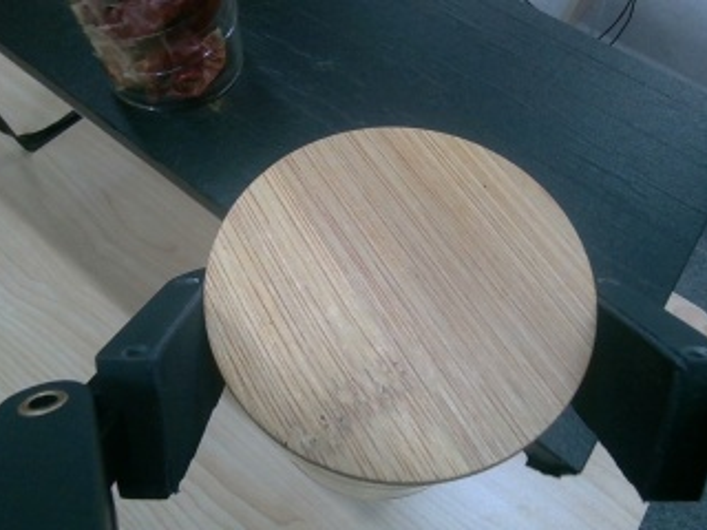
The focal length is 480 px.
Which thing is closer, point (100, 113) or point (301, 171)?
point (301, 171)

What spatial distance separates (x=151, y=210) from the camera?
16.50 inches

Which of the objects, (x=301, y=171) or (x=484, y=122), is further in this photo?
(x=484, y=122)

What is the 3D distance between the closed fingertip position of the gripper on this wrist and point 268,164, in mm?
104

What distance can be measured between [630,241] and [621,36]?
1622 millimetres

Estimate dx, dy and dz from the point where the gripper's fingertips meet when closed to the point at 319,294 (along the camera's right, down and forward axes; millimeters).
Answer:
(-13, -2, -31)

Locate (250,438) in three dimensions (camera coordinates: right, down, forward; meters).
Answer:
(-0.074, 0.124, 0.343)

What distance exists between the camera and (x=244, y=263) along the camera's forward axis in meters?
0.08

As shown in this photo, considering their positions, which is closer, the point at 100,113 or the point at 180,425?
the point at 180,425

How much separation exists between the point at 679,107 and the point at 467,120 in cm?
10.2

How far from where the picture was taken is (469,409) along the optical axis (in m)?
0.07

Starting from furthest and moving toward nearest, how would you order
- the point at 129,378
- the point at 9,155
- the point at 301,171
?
the point at 9,155 > the point at 301,171 > the point at 129,378

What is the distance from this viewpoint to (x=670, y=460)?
71 mm

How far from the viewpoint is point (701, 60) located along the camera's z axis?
1433 mm

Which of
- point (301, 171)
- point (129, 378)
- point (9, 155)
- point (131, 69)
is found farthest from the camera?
point (9, 155)

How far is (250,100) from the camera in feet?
0.69

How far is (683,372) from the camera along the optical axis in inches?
2.64

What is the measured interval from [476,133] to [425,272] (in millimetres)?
143

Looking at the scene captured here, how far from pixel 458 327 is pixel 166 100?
173 mm

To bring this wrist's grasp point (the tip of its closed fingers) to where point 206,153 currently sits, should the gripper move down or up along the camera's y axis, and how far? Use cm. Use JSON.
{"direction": "up", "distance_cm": 5.2}

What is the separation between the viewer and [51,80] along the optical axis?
0.21 m

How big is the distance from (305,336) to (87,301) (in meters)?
0.37

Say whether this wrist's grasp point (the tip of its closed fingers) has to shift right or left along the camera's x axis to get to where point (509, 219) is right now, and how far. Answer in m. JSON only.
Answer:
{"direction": "right", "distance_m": 0.020}

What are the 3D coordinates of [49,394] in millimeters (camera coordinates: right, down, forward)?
(-41, 18, 64)

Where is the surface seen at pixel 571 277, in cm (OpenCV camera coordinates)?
(3.7, 0.2, 8.3)

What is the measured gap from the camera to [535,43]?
23.3 cm

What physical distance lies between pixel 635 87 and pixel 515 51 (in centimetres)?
5.7
